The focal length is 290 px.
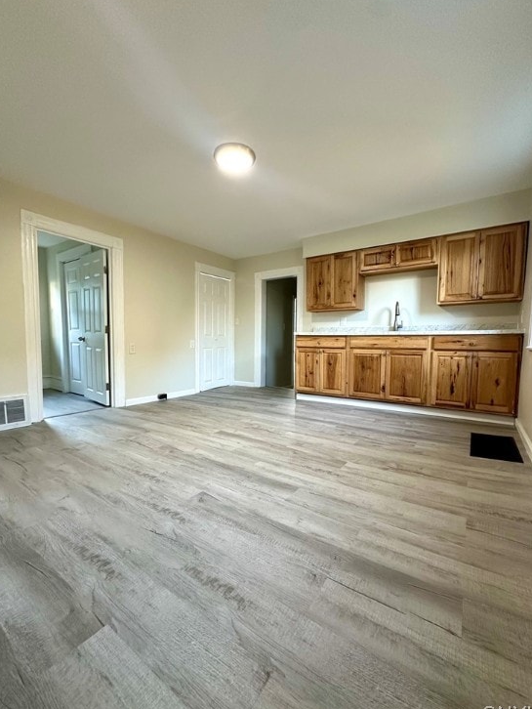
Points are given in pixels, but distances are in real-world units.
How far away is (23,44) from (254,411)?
337 cm

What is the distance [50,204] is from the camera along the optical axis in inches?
128

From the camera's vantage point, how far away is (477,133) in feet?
7.36

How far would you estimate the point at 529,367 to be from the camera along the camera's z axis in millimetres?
2533

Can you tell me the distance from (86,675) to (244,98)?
9.14 ft

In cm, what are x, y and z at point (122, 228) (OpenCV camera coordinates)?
(-189, -166, 393)

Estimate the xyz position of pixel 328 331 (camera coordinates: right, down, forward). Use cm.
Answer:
(99, -35, 462)

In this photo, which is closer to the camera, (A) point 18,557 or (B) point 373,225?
(A) point 18,557

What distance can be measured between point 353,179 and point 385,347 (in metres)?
1.93

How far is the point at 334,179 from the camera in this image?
2.90 m

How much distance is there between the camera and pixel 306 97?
1.91 meters

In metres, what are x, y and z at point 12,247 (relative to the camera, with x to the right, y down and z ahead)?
(-2.52, -1.05, 2.96)

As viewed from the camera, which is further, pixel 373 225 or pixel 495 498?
pixel 373 225

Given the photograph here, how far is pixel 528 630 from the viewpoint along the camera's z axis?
2.90ft

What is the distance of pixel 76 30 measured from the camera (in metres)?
1.56

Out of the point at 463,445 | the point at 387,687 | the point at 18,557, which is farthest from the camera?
the point at 463,445

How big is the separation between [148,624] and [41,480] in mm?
1408

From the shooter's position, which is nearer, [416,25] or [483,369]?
[416,25]

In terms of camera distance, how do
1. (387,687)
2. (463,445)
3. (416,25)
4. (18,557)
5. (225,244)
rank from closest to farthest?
(387,687)
(18,557)
(416,25)
(463,445)
(225,244)

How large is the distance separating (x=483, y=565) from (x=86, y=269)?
506 centimetres

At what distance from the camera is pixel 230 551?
123 centimetres

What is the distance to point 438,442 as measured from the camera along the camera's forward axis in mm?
2554

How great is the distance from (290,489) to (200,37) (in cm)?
252
